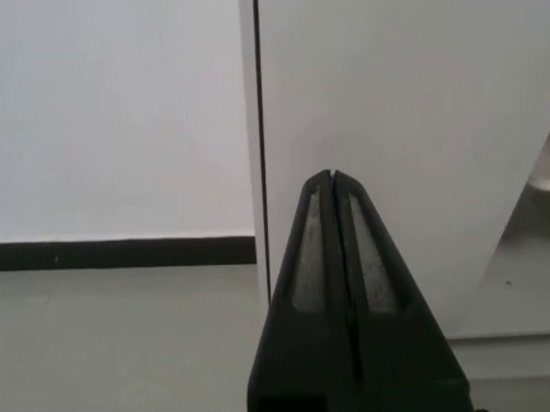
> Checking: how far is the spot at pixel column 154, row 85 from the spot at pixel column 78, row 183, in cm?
Straight line: 19 centimetres.
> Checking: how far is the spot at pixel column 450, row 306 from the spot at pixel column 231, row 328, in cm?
Straight line: 31 centimetres.
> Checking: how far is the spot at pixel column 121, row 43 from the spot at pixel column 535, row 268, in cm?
Straight line: 57 centimetres.
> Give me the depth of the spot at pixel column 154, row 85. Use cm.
Maybe 49 centimetres.
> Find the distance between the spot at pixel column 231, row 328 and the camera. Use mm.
The depth is 594 millimetres.
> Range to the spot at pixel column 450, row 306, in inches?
16 inches.
